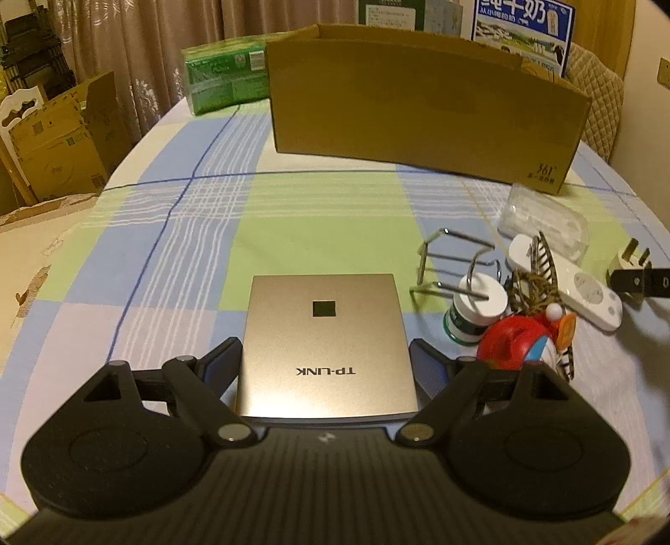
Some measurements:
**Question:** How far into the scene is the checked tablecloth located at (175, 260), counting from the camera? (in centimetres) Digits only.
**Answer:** 22.2

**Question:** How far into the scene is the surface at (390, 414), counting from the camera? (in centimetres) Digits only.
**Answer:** 12.5

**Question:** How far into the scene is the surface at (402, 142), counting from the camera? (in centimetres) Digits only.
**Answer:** 29.4

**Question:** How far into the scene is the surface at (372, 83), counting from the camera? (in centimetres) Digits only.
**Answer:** 25.1

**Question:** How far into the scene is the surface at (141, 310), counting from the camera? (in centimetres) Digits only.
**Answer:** 18.9

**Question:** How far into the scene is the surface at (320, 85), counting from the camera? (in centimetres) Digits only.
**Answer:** 26.2

